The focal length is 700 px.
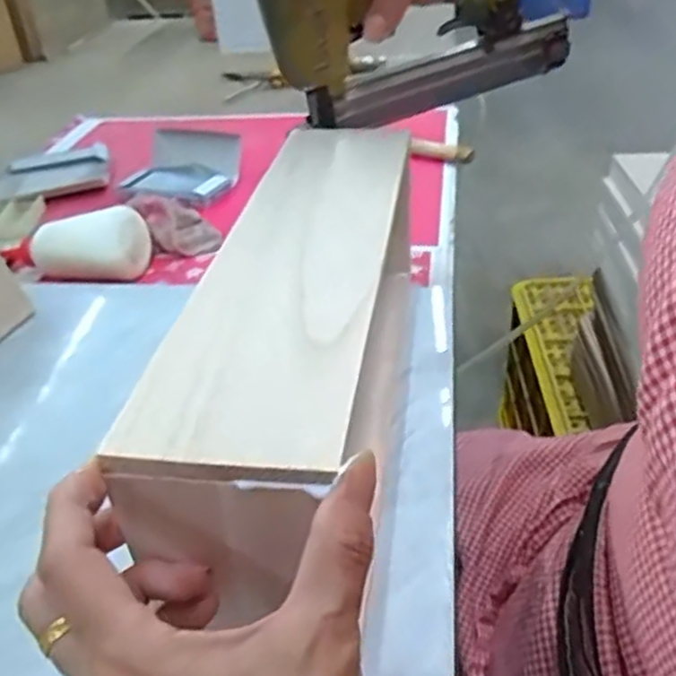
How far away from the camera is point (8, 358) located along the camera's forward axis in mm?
517

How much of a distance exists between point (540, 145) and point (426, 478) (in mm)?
2152

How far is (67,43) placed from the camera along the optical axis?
4.964 feet

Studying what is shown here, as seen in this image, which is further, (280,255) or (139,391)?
(280,255)

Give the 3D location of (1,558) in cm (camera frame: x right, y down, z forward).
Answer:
(-17.7, 11.6, 36.8)

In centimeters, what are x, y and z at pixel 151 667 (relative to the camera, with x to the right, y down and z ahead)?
(-5.5, 9.8, 20.8)

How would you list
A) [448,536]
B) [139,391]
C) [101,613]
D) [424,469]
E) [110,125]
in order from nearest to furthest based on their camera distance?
[101,613]
[139,391]
[448,536]
[424,469]
[110,125]

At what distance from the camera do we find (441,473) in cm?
39.7

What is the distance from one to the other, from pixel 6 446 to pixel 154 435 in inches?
9.19

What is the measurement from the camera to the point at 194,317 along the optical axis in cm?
31.7

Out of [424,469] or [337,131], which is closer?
[424,469]

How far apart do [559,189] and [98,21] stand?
1.48 meters

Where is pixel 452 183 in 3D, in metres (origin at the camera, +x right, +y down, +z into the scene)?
(0.122, -0.166, 0.749)

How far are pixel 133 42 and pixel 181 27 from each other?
13.7cm

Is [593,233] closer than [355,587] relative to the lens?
No

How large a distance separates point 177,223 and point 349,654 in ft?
1.77

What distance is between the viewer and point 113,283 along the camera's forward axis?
0.60m

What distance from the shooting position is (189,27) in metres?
1.55

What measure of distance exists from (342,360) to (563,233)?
6.885 ft

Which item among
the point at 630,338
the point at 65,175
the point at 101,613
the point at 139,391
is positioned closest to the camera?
the point at 101,613

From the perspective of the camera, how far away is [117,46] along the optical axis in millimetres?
1466

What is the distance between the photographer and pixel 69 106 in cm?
120.5

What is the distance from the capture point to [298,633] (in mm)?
215
